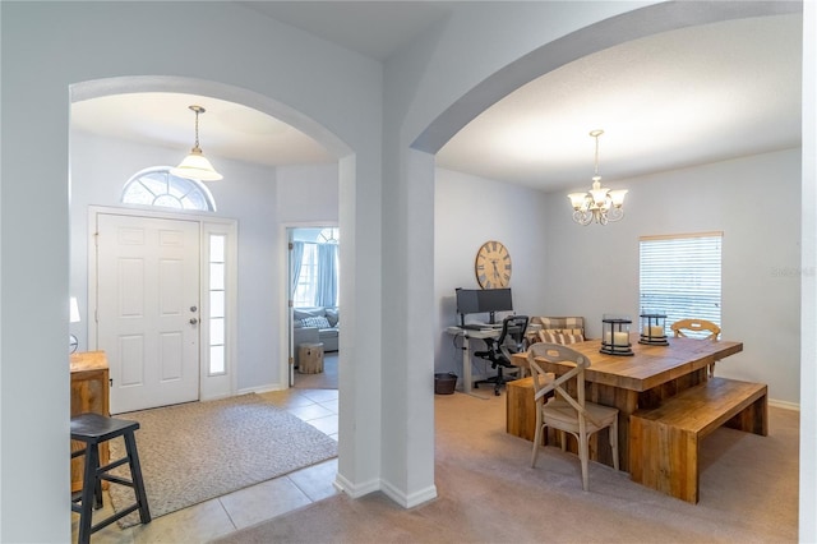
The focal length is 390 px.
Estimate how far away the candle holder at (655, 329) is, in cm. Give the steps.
Endpoints: (653, 312), (653, 345)
Real span ≈ 30.2 cm
Span in the image = 345 - 312 = 33 px
Depth = focal length × real span / span in the image = 390 × 30.2 / 33 = 356.9 cm
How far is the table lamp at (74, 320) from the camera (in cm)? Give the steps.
Endpoints: (75, 297), (74, 352)
Real span ≈ 34.9 cm
Span in the image = √((75 - 74)² + (352 - 297)²) = 55 px
Depth = focal length × real span / span in the image = 390 × 34.9 / 55 = 247.5 cm
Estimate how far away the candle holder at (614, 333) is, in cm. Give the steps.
Endpoints: (616, 317), (616, 355)
Real span ≈ 31.2 cm
Span in the image = 355 - 317 = 38 px
Depth = focal length × real span / span in the image = 390 × 31.2 / 38 = 320.2 cm
